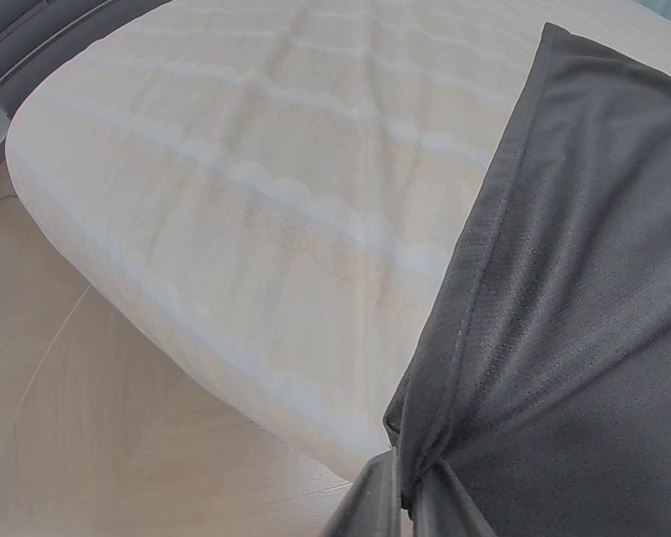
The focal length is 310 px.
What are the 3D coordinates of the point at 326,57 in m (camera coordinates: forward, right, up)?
(0.237, -0.014, 0.173)

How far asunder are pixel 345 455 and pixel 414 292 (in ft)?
0.24

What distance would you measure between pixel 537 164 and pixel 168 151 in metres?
0.22

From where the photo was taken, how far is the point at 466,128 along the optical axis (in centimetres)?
17.3

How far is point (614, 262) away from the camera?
0.349 ft

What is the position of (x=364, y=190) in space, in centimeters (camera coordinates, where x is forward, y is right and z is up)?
(15.5, 1.4, 3.9)

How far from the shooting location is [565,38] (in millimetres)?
215

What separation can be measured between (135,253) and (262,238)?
0.259 ft

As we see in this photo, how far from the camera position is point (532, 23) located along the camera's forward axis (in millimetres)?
282

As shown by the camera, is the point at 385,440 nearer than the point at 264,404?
Yes

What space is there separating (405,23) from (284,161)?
0.759ft

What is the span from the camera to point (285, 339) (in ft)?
0.42

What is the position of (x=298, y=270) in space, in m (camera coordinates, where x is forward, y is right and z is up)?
(0.139, -0.016, -0.001)

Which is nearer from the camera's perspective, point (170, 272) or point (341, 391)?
point (341, 391)

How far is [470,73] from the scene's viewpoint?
0.689 ft

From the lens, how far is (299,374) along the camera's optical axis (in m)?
0.12

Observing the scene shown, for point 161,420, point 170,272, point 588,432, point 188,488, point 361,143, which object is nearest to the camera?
point 588,432

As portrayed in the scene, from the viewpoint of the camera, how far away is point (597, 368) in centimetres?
8.8

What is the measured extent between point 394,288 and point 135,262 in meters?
0.14

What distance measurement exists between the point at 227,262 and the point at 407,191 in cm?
9.2

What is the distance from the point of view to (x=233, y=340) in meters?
0.13

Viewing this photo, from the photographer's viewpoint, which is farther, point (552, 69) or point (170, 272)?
point (552, 69)

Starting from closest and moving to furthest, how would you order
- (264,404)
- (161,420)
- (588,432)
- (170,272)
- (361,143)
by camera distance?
(588,432), (264,404), (170,272), (361,143), (161,420)
